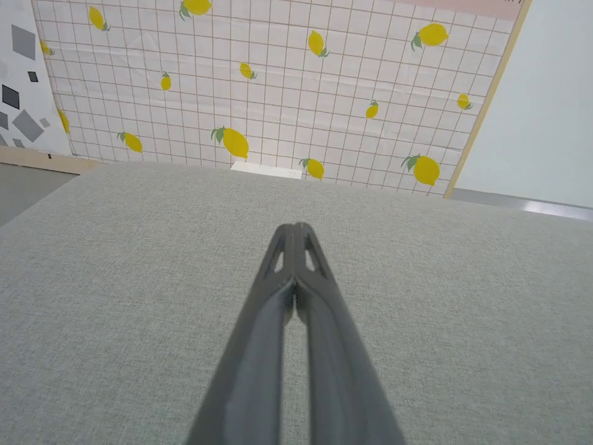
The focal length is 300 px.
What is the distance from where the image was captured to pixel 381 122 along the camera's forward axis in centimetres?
85.7

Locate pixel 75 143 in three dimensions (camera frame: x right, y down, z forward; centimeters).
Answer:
(-75.1, -27.0, 96.7)

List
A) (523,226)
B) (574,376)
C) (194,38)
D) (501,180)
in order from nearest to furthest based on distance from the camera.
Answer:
(574,376) < (523,226) < (194,38) < (501,180)

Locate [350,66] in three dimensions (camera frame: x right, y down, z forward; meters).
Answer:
(0.142, -0.411, 0.782)

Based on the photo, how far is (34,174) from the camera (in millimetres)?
1038

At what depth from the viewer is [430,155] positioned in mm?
899

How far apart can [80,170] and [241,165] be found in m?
0.591

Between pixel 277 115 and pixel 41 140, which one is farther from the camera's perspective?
pixel 41 140

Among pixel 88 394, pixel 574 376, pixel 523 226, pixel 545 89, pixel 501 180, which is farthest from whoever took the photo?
pixel 501 180

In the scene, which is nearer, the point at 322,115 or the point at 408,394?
the point at 408,394

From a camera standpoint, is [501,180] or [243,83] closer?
[243,83]

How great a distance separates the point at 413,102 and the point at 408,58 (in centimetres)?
11.5

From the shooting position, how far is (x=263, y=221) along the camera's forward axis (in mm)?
325

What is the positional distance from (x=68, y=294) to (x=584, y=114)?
1389 mm

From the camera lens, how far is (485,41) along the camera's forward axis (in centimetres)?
73.1

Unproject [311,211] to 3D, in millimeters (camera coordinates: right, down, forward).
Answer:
(18, -14, 358)

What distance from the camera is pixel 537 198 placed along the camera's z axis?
1140 mm

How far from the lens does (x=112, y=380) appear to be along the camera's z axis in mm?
180

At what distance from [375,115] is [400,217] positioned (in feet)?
1.869

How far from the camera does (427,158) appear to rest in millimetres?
905

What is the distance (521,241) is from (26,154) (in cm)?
141.9

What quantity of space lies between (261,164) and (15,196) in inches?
32.57

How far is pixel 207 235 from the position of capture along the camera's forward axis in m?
0.297
